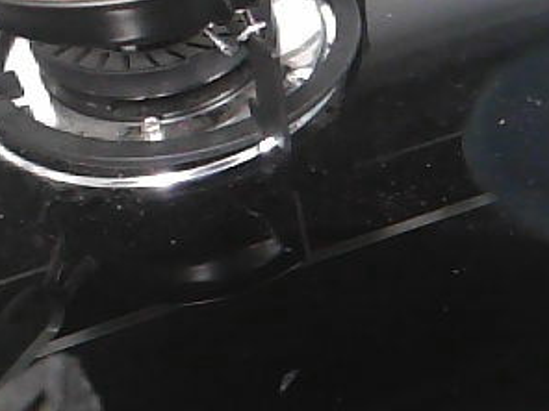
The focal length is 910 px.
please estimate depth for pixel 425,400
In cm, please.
About 29.3 cm

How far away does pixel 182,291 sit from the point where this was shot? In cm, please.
About 33.9 cm

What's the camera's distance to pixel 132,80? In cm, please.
About 37.8 cm

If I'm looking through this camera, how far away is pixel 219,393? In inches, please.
About 12.1 in

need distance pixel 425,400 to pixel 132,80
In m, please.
About 0.178 m

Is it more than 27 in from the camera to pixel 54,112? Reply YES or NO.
NO

